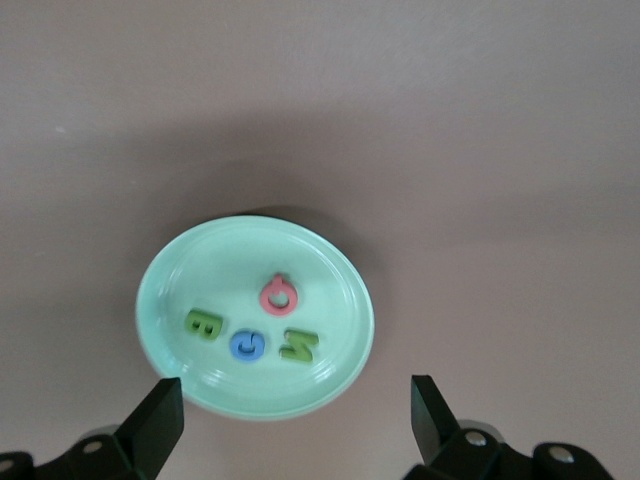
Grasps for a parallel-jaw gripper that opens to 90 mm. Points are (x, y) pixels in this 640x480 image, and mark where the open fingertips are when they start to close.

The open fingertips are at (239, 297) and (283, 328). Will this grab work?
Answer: No

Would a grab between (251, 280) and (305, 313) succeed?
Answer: Yes

